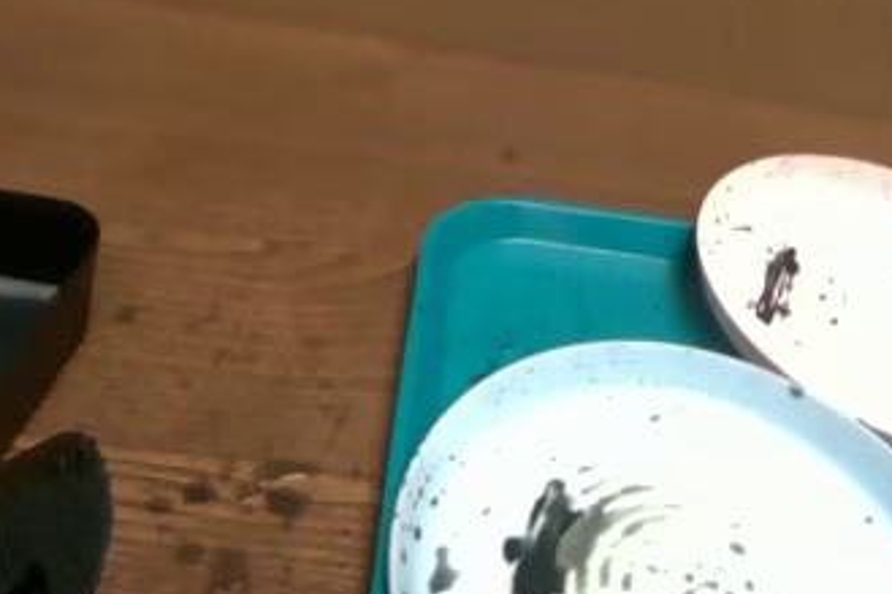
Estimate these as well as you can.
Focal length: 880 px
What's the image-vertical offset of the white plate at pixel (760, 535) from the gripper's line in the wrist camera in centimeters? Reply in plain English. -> To bring the jaws onto the white plate at pixel (760, 535) vertically in the wrist view, the gripper should travel 16.8 cm down.
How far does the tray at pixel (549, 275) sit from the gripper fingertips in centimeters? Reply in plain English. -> The separation between the fingertips and the tray at pixel (549, 275) measures 30.6 cm.
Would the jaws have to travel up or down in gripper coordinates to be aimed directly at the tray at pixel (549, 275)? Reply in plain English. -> In the end effector's frame, pointing straight at the tray at pixel (549, 275) requires the gripper to move down.
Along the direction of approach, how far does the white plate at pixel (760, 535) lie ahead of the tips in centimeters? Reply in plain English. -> Along the gripper's pointing direction, the white plate at pixel (760, 535) lies ahead of the fingertips by 14.1 cm.
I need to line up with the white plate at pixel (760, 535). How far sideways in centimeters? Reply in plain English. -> The lateral move that lines the hand up with the white plate at pixel (760, 535) is 7.6 cm to the right.
